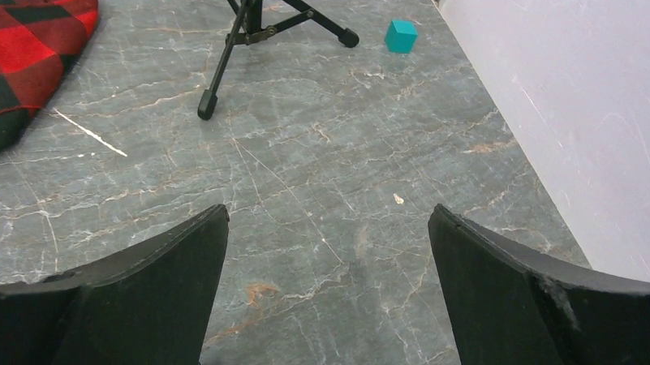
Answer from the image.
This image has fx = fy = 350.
### Distance from the end of the fingers to the garment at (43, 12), please.
I estimate 30.3cm.

